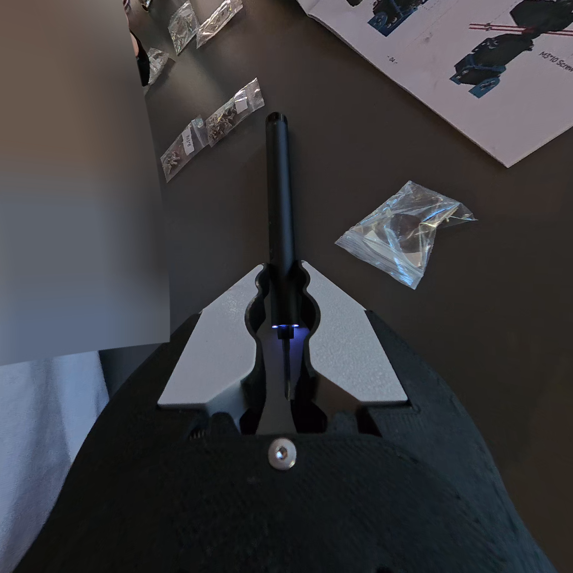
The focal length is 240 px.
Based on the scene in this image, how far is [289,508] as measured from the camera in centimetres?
4.3

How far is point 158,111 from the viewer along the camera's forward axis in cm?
27.8

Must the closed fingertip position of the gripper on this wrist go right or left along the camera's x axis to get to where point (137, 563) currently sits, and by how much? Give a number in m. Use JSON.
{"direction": "left", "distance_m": 0.022}

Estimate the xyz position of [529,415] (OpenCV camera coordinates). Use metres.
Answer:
(0.096, 0.051, 0.095)

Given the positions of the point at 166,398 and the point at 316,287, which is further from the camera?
the point at 316,287

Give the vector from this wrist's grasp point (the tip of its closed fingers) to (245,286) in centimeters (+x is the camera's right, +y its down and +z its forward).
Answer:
(-1.7, 1.3, -4.2)

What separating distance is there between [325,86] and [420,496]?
0.745 ft

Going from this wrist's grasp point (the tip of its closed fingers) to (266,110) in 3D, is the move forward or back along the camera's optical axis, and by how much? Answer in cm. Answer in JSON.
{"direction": "forward", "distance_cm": 4.5}

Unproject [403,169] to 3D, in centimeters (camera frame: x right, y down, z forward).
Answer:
(6.7, -6.8, 13.8)

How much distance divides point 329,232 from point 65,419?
0.810 feet

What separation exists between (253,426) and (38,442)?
0.165 meters

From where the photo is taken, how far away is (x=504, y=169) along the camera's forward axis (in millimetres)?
116

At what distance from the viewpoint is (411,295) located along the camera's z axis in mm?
123

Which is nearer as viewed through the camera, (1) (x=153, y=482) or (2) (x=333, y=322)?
(1) (x=153, y=482)

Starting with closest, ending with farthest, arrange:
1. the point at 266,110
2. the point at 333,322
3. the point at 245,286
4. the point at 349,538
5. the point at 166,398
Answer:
the point at 349,538 < the point at 166,398 < the point at 333,322 < the point at 245,286 < the point at 266,110

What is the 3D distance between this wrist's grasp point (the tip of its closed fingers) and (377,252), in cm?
6.0

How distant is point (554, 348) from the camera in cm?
9.6

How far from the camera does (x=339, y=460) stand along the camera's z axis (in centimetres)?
4.9

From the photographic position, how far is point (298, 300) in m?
0.144

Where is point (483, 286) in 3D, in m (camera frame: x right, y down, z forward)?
(0.091, 0.000, 0.111)

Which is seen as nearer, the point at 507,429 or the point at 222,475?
the point at 222,475

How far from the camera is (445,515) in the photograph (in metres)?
0.042

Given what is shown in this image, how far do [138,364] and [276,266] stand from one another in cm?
15.4

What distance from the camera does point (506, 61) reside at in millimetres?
125

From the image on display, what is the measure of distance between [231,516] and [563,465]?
124 mm

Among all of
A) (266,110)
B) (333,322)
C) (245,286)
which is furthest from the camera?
(266,110)

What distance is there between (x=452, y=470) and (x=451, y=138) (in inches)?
6.03
